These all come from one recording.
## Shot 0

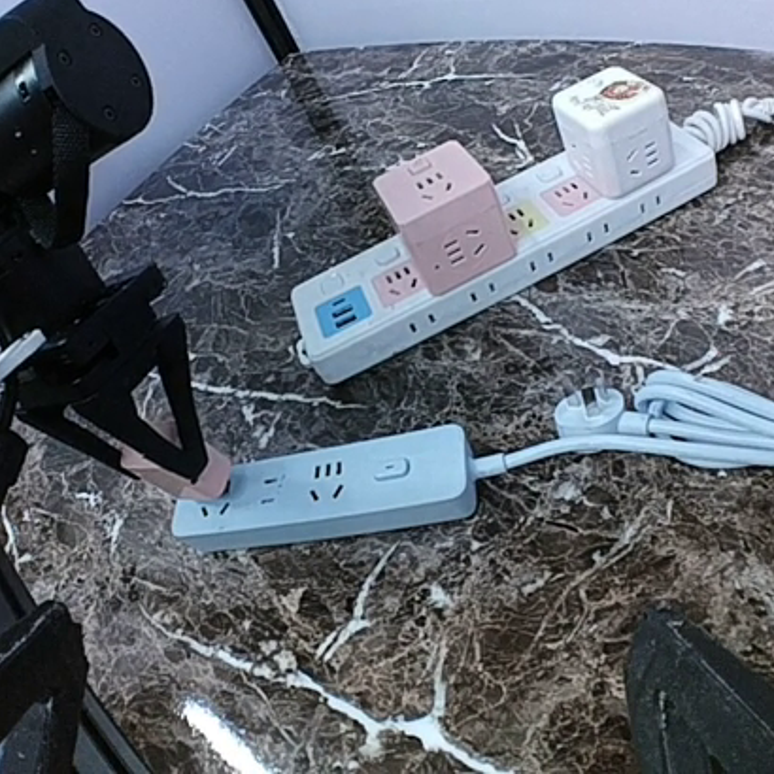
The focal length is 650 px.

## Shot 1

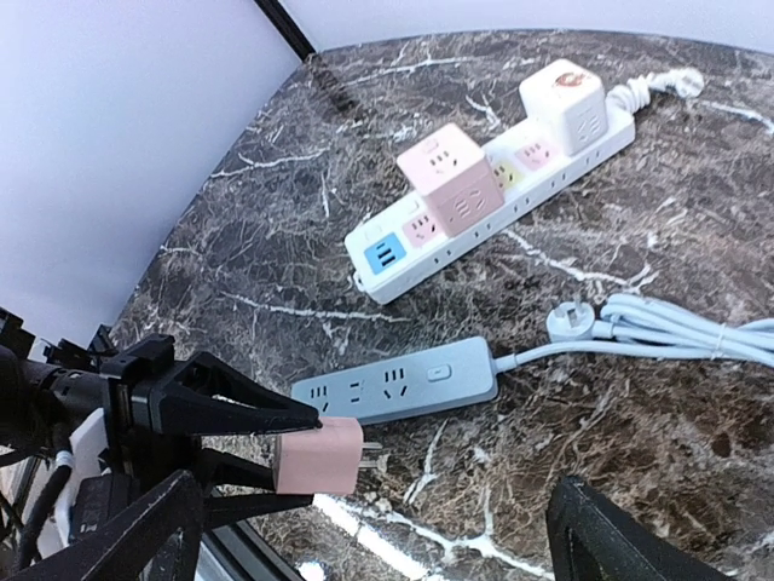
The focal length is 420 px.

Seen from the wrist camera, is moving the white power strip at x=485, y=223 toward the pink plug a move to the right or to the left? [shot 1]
left
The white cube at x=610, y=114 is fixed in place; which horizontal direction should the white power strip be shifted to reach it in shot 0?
right
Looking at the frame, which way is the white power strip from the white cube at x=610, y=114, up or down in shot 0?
down
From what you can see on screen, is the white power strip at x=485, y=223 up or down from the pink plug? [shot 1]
up
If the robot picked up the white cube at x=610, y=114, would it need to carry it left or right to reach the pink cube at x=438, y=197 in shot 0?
left
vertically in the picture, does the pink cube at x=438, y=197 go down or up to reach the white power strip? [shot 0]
down
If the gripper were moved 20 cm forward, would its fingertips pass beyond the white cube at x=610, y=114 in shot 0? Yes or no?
No.
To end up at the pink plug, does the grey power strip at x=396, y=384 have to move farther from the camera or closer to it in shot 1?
closer
